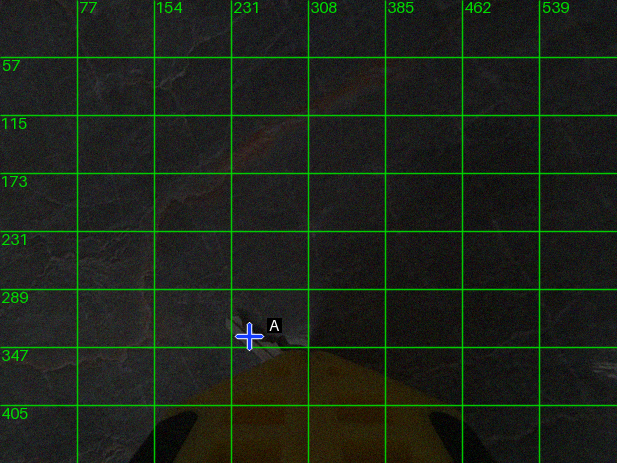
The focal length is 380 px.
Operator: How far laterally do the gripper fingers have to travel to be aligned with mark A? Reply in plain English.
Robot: Probably 18 millimeters left.
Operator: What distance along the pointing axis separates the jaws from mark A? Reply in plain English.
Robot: About 11 millimeters, forward only.
